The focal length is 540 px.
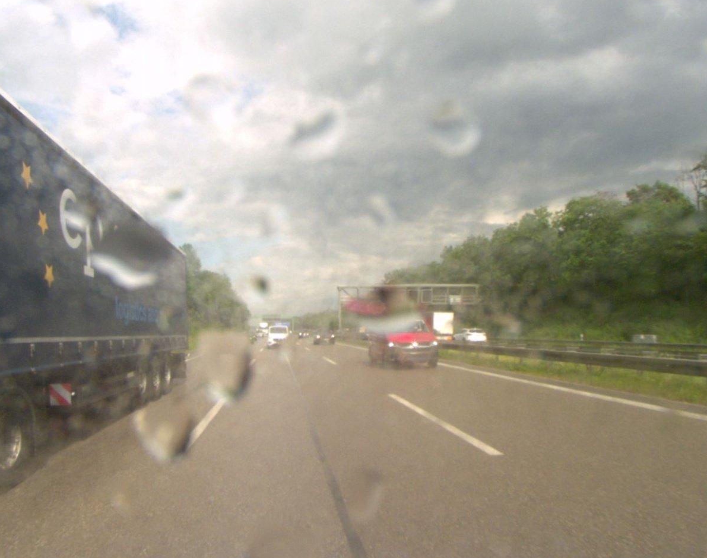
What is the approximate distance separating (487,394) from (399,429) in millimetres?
5020

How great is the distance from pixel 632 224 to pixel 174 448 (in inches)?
2421

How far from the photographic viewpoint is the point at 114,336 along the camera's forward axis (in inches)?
332

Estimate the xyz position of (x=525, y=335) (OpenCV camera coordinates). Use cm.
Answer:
(2109, 757, 7231)

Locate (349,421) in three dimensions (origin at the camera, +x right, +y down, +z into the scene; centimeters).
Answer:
(-14, 255, 949)

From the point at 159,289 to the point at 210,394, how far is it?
3260 mm

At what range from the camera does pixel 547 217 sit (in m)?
74.8

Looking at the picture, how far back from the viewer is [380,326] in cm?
2284

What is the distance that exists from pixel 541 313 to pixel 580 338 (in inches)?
756

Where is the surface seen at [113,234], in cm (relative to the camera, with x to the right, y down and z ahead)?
(-408, -75, 869)

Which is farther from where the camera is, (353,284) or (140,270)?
(353,284)

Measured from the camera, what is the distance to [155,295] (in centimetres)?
1161

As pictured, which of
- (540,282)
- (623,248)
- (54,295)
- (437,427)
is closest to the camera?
(54,295)

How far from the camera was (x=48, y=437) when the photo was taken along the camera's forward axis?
20.6 feet

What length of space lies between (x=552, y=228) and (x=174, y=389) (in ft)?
245

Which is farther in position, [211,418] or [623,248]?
[623,248]

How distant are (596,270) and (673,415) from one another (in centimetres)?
6292

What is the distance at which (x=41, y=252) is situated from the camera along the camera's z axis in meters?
6.09

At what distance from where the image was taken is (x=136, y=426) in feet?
29.1

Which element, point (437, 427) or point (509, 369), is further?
point (509, 369)

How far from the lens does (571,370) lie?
647 inches

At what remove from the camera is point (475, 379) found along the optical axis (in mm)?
16172

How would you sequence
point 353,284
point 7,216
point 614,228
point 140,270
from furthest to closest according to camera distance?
point 353,284, point 614,228, point 140,270, point 7,216
